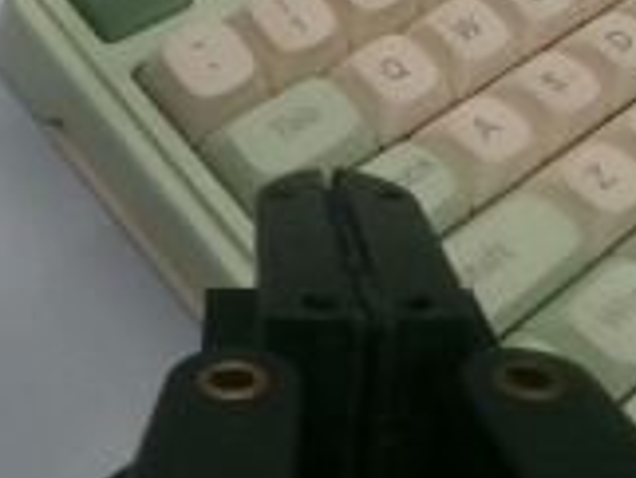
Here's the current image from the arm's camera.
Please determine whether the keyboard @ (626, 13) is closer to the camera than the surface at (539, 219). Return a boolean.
false
